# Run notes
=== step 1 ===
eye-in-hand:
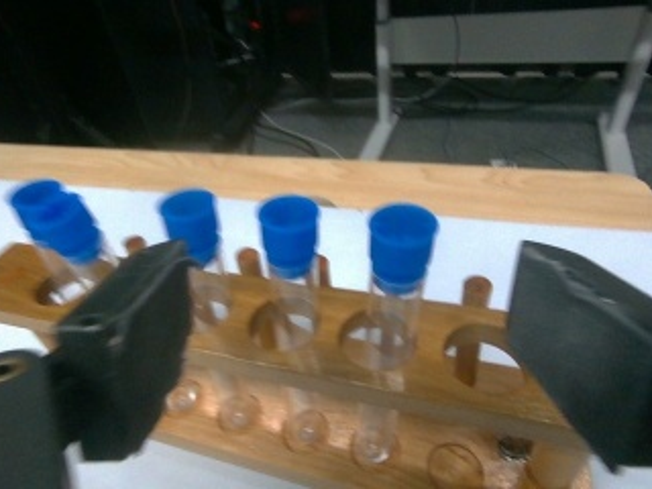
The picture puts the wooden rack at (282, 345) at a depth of 0.133m.
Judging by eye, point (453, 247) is 0.282m from the camera.
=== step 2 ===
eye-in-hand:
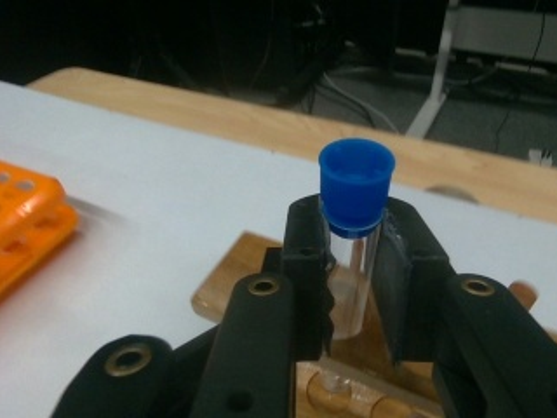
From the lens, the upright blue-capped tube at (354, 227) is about 0.074m away.
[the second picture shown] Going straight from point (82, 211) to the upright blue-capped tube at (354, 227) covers 0.277m.
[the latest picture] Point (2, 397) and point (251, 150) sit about 0.231m from each other.
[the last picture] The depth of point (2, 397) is 0.200m.
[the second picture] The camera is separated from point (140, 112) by 0.448m.
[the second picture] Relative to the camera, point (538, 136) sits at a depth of 1.341m.
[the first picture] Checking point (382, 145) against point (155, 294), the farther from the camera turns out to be point (382, 145).
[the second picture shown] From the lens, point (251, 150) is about 0.338m away.
